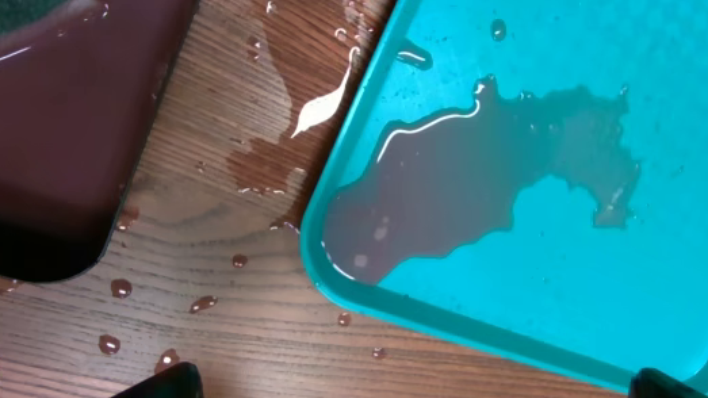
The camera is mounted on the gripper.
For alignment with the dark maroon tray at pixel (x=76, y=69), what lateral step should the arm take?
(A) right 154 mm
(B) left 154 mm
(B)
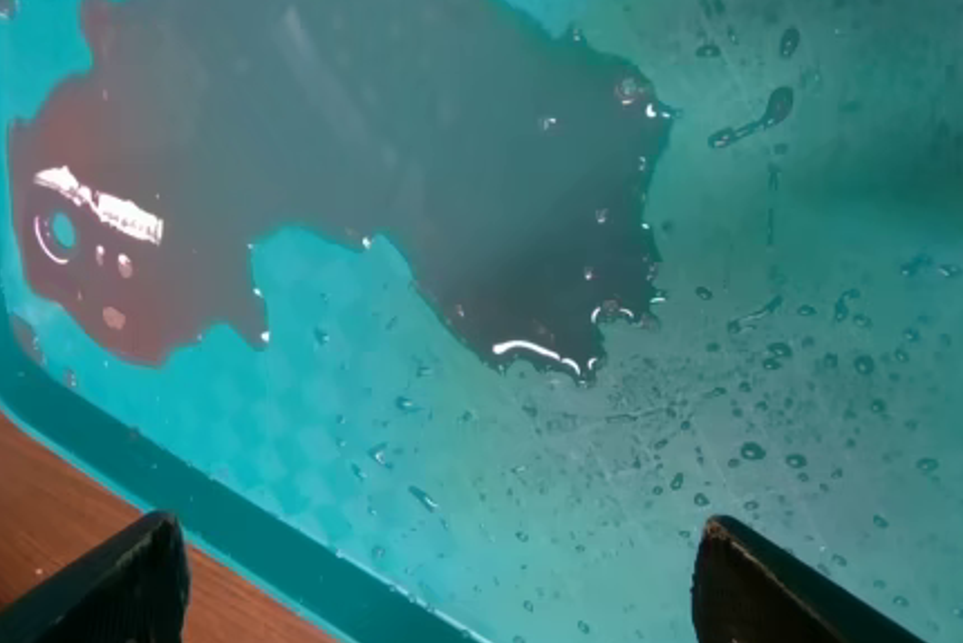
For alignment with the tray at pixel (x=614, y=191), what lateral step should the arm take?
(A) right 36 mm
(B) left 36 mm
(A)
